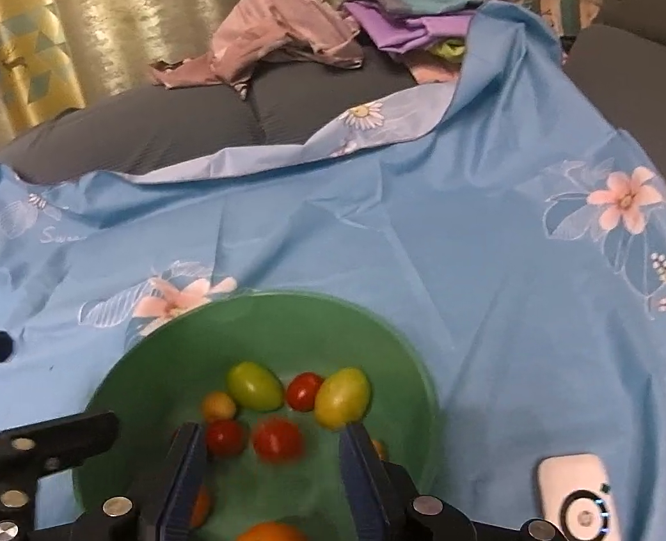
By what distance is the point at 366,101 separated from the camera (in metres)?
0.601

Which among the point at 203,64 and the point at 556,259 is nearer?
the point at 556,259

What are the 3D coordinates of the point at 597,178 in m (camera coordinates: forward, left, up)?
(0.458, -0.376, 0.144)

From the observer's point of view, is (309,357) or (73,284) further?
(73,284)

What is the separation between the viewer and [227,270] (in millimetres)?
420

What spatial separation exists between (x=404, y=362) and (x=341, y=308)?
5.7cm

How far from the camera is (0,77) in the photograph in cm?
72.3

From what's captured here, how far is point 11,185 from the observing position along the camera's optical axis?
518 millimetres

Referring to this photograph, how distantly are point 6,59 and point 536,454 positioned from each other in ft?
4.269

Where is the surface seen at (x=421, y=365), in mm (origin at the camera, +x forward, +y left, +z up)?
(202, -48, -49)

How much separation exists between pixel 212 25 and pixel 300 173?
611mm

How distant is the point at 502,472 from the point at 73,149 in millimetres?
733

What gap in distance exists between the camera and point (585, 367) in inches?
11.41

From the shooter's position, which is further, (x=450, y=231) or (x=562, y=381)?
(x=450, y=231)

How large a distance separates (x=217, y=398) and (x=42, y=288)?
34.5cm

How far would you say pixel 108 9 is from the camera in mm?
747

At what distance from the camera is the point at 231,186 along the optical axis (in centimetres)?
60.8

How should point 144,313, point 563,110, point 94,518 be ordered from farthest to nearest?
point 563,110, point 144,313, point 94,518

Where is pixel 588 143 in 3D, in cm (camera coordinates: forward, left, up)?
(48.5, -38.9, 20.4)

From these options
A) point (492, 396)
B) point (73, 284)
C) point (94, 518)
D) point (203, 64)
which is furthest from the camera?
point (203, 64)

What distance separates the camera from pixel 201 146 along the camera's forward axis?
600 mm

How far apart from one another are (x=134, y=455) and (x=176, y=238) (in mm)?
341

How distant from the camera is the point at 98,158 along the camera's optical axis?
0.560 metres
